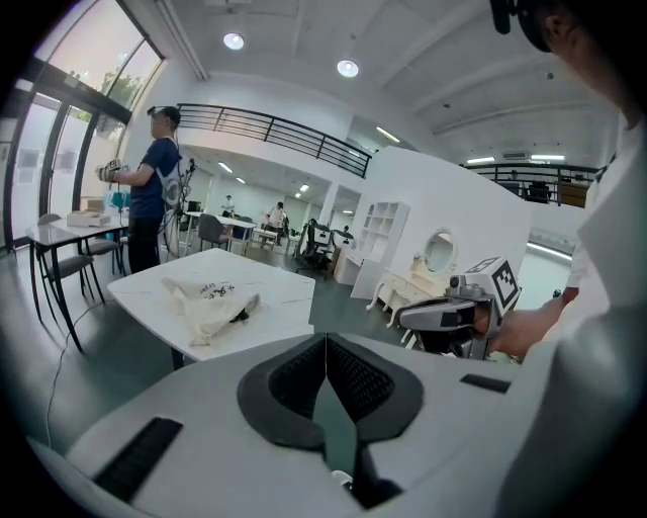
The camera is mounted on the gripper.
Find the distance between the spot at (240,315) and the camera. In m, please.

About 0.41 m

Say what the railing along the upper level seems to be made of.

Dark painted metal

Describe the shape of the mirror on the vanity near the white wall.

The mirror is oval.

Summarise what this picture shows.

A wide-angle view of a bright, open workspace with people standing and working, tables and chairs, and a bag or cloth lying on a white table.

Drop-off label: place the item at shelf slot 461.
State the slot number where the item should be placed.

Slot 461

quick q: the point at (428,328) under 0.09 m from the cam? (Y/N)

N

